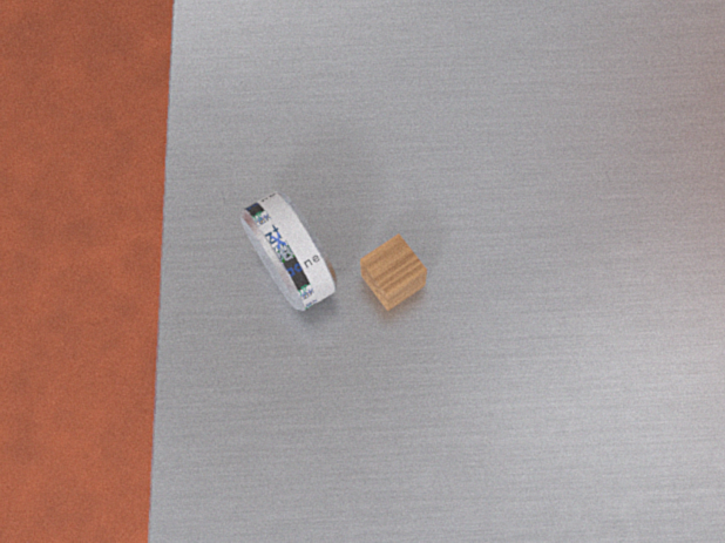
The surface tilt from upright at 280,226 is 88 degrees.
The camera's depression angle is 70 degrees.
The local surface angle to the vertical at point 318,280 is 26 degrees.
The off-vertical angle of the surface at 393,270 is 90 degrees.
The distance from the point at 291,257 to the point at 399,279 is 86 mm.
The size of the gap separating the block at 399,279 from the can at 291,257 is 24 mm.
